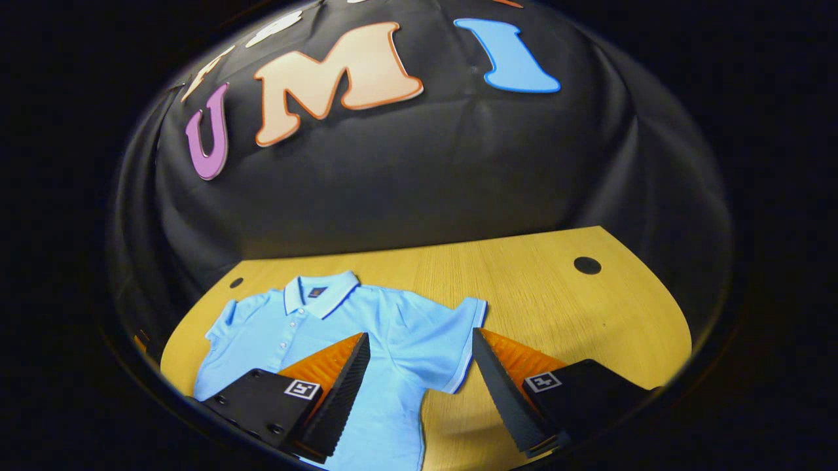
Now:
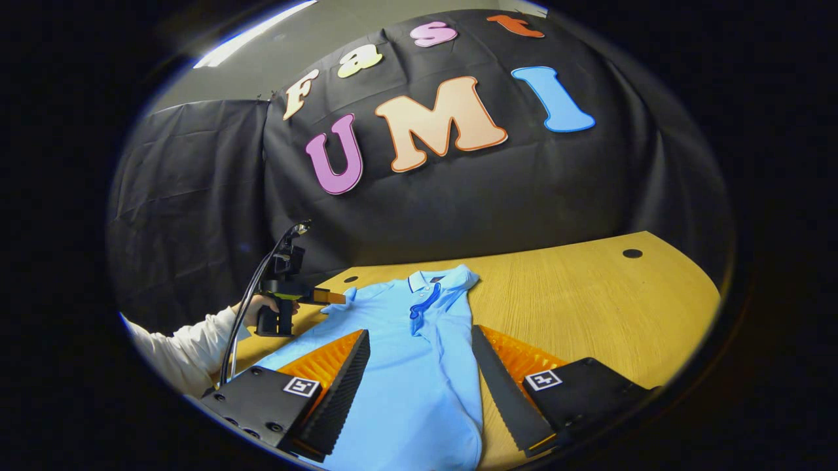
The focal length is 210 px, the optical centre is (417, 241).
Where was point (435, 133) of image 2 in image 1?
[317, 90]
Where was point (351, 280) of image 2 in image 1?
[236, 284]
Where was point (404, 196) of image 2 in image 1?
[272, 177]
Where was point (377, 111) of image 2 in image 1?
[257, 74]
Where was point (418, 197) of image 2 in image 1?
[291, 177]
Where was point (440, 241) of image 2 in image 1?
[323, 233]
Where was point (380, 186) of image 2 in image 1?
[249, 166]
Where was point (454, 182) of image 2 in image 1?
[335, 153]
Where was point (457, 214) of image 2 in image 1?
[341, 198]
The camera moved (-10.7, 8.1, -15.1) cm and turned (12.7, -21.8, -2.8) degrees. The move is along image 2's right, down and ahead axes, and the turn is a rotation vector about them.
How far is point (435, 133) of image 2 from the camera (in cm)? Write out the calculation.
In image 1: (317, 90)
Lens distortion: too large to triangulate
Depth ≈ 53.9 cm
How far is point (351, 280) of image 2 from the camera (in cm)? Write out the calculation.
In image 1: (236, 284)
Lens distortion: too large to triangulate
Depth ≈ 66.9 cm
